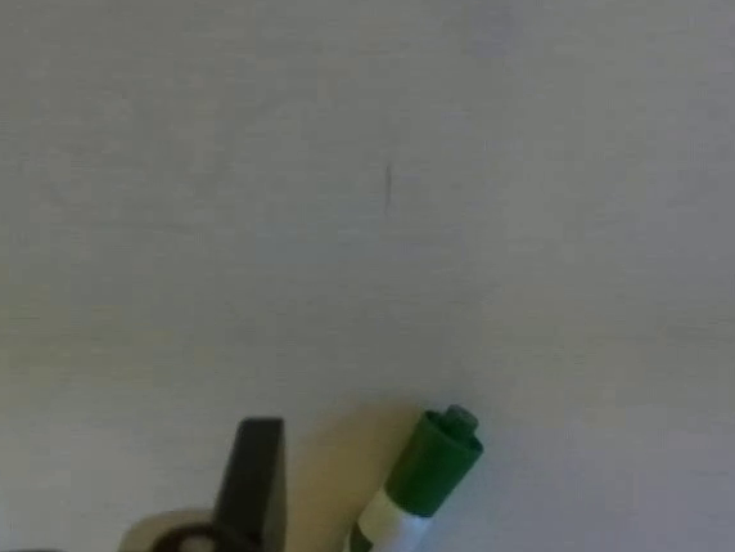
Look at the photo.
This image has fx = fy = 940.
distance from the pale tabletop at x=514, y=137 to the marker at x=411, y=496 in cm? 9.6 centimeters.
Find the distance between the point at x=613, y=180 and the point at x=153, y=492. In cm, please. 14.9 centimeters.
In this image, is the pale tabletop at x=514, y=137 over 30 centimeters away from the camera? No.
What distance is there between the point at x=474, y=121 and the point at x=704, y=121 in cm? 5.7 centimeters.
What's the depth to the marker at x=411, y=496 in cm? 24.6 centimeters.
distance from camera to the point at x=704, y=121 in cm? 23.5 centimeters.
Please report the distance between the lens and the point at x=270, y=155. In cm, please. 23.7 centimeters.
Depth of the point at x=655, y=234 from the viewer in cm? 24.2 centimeters.
